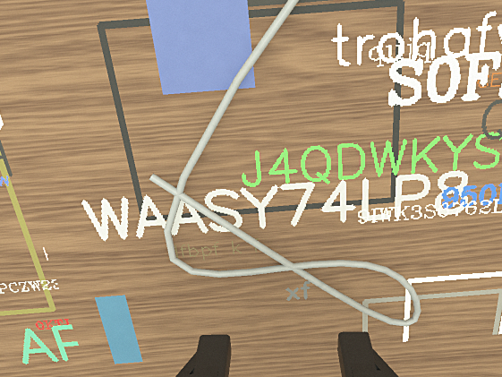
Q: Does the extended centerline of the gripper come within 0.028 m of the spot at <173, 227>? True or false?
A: false
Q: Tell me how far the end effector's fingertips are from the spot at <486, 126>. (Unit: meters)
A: around 0.14 m
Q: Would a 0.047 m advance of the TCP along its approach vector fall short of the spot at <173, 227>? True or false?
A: true
